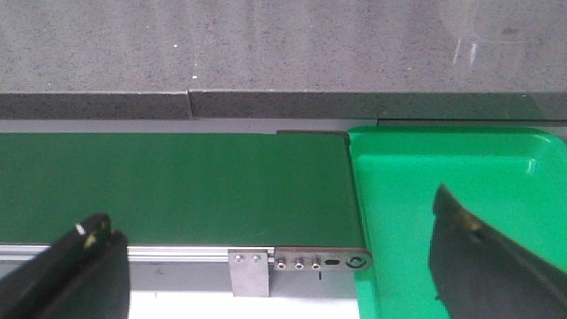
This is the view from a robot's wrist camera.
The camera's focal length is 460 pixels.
<question>Measure the sideways offset of the metal bracket seen at (x=248, y=263) from the jaws. I need it in cm. No need to be exact.</question>
<answer>2 to the left</answer>
